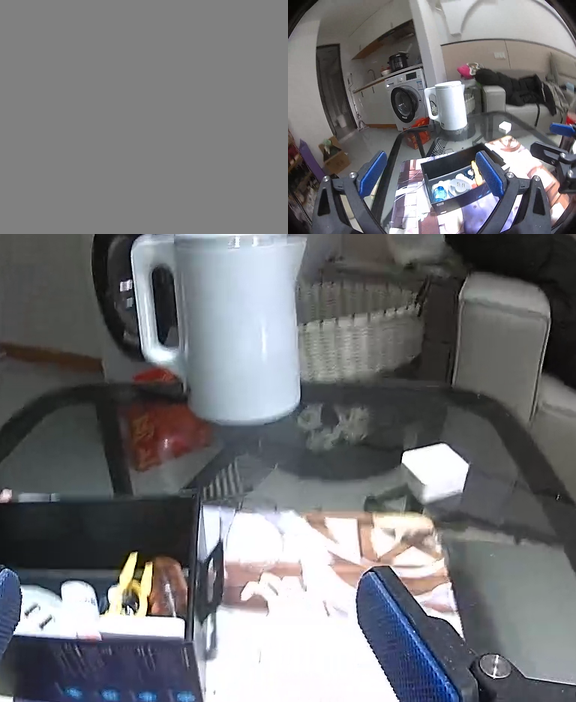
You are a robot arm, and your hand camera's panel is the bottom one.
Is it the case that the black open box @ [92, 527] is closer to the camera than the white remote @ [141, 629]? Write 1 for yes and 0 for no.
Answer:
0
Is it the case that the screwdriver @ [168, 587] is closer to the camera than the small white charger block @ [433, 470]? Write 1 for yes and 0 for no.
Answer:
1
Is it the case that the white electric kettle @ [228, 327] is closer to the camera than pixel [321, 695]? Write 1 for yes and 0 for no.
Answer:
0
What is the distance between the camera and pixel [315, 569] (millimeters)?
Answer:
Approx. 336 millimeters
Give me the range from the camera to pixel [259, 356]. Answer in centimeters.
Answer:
Approx. 50.4 centimeters
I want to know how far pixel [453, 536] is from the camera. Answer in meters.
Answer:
Approx. 0.368 meters
